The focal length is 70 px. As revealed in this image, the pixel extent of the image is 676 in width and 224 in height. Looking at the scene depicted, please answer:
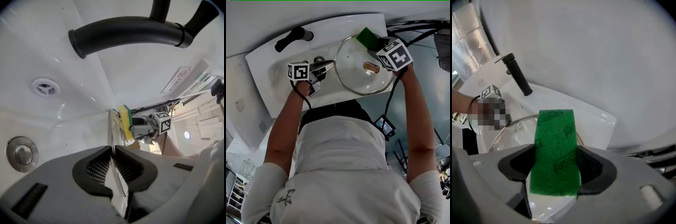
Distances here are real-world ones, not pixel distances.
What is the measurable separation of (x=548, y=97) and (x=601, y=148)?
0.728 feet

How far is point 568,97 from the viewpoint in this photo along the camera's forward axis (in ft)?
0.718

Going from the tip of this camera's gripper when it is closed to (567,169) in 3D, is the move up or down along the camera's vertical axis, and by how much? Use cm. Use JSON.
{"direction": "down", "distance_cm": 2.7}

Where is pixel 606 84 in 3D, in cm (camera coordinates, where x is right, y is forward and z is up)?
(9.5, 12.9, 6.0)

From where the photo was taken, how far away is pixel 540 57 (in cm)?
17.5

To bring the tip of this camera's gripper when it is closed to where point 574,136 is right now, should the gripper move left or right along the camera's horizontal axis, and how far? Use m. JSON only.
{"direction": "right", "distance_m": 0.035}

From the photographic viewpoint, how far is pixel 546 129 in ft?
0.319

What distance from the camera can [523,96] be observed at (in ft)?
0.879

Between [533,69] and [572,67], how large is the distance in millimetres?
188

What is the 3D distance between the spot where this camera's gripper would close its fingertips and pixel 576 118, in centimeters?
9.8

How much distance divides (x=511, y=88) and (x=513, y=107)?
17.9 cm

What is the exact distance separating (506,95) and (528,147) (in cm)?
43.4

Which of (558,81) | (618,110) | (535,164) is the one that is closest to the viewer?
(535,164)

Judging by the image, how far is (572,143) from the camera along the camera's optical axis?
0.298 ft

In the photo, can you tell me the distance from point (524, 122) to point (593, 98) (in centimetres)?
22.6

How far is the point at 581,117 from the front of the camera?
0.179 meters

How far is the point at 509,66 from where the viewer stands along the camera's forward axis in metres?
0.149

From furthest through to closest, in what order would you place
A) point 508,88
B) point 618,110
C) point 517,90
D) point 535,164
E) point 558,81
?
point 508,88 > point 517,90 > point 558,81 > point 618,110 > point 535,164

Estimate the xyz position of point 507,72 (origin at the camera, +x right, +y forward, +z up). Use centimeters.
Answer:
(-24.2, 20.3, 17.7)

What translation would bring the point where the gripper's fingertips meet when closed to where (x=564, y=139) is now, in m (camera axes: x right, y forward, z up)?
(0.022, -0.012, 0.012)

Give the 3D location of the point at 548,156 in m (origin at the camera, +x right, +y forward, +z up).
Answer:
(-0.020, 0.081, -0.064)

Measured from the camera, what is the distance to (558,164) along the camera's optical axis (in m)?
0.078

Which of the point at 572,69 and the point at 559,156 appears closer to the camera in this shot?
the point at 559,156

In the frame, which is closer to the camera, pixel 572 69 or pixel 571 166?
pixel 571 166

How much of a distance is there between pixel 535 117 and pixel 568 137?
14.7 centimetres

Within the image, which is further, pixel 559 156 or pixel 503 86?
pixel 503 86

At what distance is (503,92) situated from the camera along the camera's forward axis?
0.347 meters
